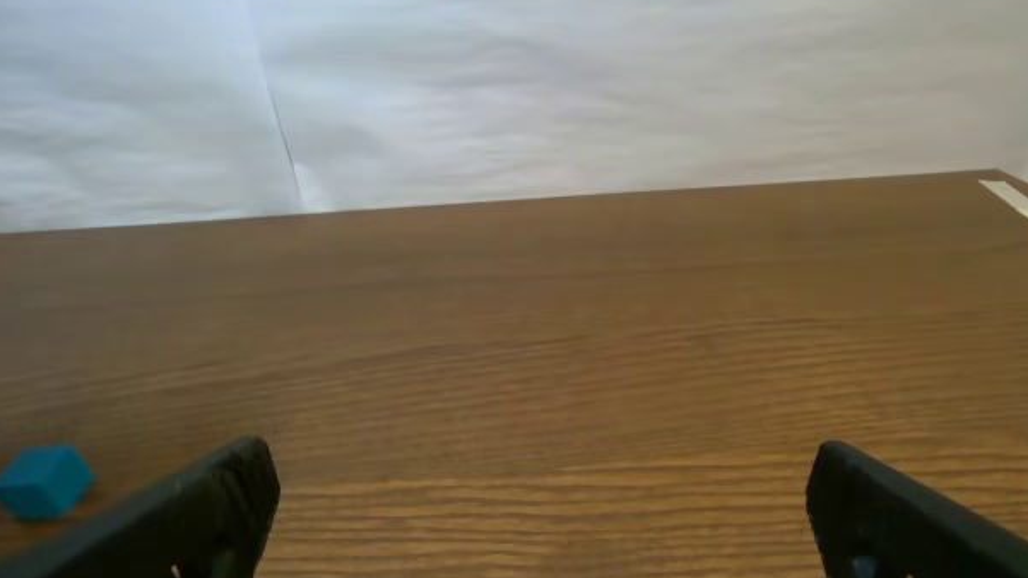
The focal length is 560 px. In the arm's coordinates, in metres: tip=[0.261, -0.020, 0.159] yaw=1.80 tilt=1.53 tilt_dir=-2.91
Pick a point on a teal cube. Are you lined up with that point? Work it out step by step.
Teal cube: at (41, 481)
Where the gripper would land if lowered vertically: below the image
Error right in the image: about -0.270 m
Error up in the image: about 0.125 m
Image right, in the arm's axes = (cos(yaw), sin(yaw)) = (cos(1.80), sin(1.80)) = (-0.227, 0.974)
Image up, in the arm's axes = (-sin(yaw), cos(yaw)) = (-0.974, -0.227)
Move = error right * image right + error up * image up = -0.270 * (-0.227, 0.974) + 0.125 * (-0.974, -0.227) = (-0.060, -0.291) m
New position = tip + move = (0.261, -0.020) + (-0.060, -0.291) = (0.201, -0.311) m
Distance to move = sqrt((-0.060)^2 + (-0.291)^2) = 0.297 m
Lined up (within 0.02 m)? 0.297 >= 0.02, so no
